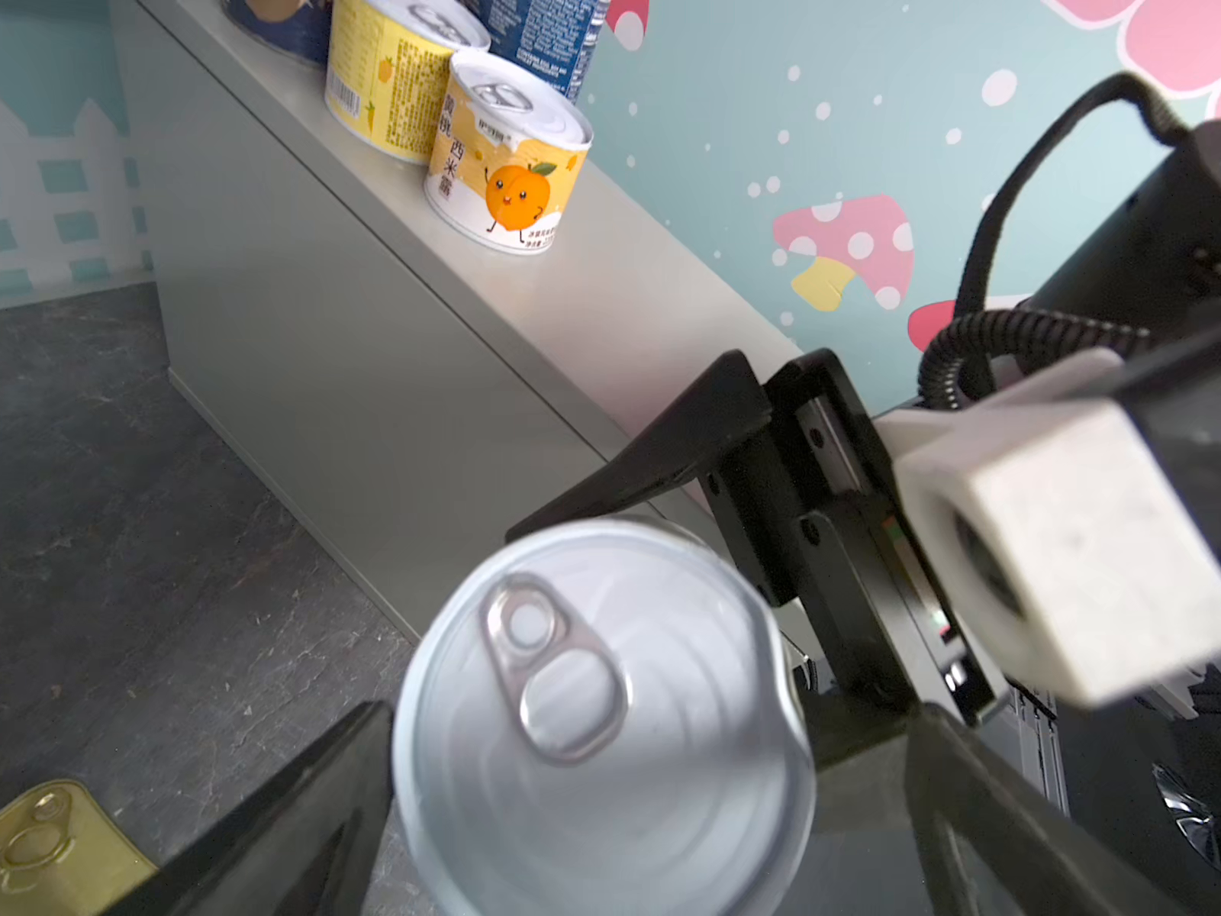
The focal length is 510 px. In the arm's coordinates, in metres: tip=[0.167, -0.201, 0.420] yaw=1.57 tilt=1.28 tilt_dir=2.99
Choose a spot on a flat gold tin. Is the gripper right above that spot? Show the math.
Flat gold tin: at (39, 856)
Spot straight below the gripper: (642, 738)
Offset right in the image ≈ -0.182 m
Offset up in the image ≈ 0.020 m, after correcting for the viewing angle (in raw pixels, the point is below the landing spot)
Image right, in the arm's axes = (cos(yaw), sin(yaw)) = (cos(1.57), sin(1.57)) = (0.001, 1.000)
Image up, in the arm's axes = (-sin(yaw), cos(yaw)) = (-1.000, 0.001)
Move = offset right · image right + offset up · image up = -0.182 · (0.001, 1.000) + 0.020 · (-1.000, 0.001) = (-0.020, -0.182) m
New position = tip + move = (0.167, -0.201) + (-0.020, -0.182) = (0.147, -0.383) m
Distance to move = √((-0.020)² + (-0.182)²) = 0.183 m
Lined up (within 0.02 m)? 0.183 ≥ 0.02, so no
